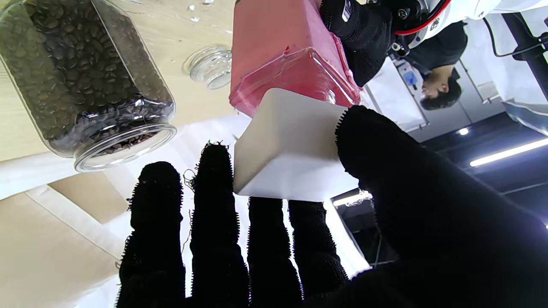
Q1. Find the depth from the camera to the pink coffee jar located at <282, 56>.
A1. 12.0 centimeters

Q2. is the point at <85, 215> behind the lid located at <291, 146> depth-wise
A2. Yep

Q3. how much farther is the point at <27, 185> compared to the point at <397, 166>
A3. 34.6 centimeters

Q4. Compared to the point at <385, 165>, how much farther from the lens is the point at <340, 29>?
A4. 7.8 centimeters

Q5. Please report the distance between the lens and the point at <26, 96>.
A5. 18.7 centimeters

